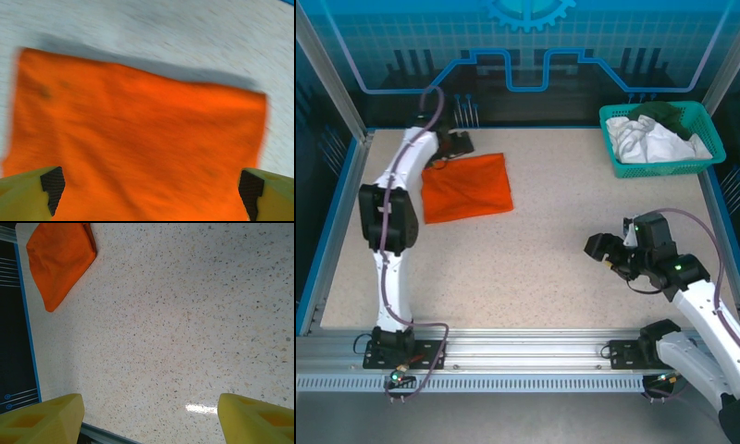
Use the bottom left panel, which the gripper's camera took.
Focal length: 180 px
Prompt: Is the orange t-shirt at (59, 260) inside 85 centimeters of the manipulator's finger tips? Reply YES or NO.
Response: YES

